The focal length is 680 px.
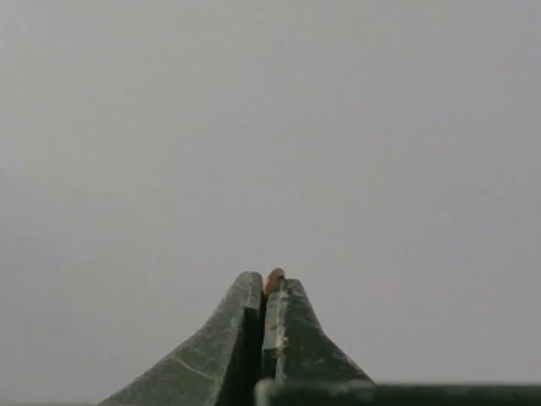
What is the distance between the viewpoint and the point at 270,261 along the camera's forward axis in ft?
2.463

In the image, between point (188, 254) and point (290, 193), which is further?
point (188, 254)

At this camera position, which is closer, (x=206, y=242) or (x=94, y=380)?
(x=206, y=242)

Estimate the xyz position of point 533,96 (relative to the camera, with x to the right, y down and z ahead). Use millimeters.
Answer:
(247, -100, 627)

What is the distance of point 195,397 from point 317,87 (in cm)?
61.7

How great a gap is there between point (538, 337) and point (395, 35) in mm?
342

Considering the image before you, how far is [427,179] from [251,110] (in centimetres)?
19.2

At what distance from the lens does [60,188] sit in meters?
0.791

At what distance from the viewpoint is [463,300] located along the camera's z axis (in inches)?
27.68

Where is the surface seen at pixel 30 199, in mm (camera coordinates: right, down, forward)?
(-280, -4, 805)

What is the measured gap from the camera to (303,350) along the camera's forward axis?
0.098 metres

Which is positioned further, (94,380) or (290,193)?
(94,380)

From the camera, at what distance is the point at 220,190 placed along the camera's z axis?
0.740 meters

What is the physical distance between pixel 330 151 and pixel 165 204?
0.197m

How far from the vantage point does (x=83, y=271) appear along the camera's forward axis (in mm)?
813

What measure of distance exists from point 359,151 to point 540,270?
217 mm

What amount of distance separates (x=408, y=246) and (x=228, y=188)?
0.202 meters

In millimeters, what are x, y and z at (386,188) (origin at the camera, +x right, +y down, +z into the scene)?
(119, -14, 693)

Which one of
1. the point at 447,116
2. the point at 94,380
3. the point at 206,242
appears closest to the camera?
the point at 447,116

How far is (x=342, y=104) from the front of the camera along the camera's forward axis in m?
0.678

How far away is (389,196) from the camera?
2.280ft

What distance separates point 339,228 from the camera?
71.9cm

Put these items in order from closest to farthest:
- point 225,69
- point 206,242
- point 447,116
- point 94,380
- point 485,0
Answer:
point 485,0, point 447,116, point 225,69, point 206,242, point 94,380
